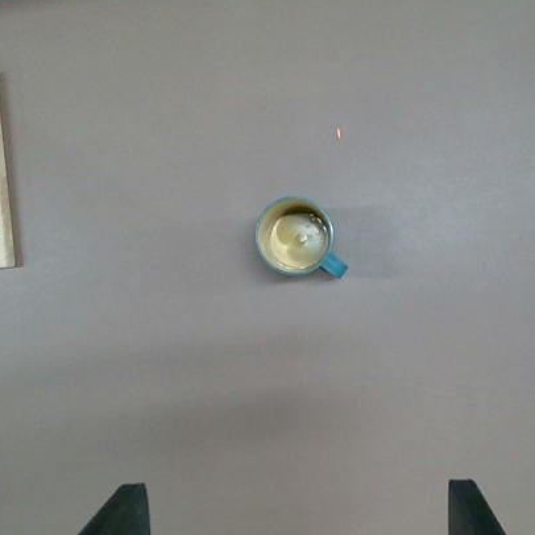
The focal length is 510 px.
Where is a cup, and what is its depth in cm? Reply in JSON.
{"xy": [295, 236], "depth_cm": 62.7}
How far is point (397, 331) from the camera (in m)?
0.64
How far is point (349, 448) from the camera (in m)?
0.65
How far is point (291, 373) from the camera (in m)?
0.64
